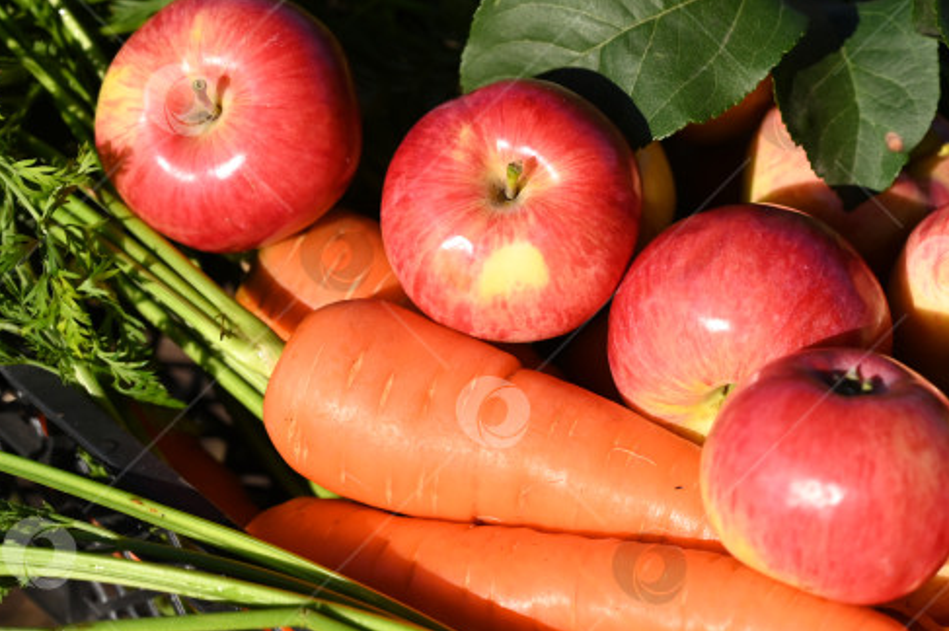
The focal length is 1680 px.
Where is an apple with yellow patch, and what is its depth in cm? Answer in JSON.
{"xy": [511, 211], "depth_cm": 40.8}
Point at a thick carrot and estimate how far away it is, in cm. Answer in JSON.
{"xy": [640, 610], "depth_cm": 40.6}
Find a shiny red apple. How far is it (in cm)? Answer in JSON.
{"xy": [840, 474], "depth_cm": 35.4}
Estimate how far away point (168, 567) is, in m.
0.377
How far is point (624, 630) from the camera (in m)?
0.407
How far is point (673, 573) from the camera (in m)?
0.408
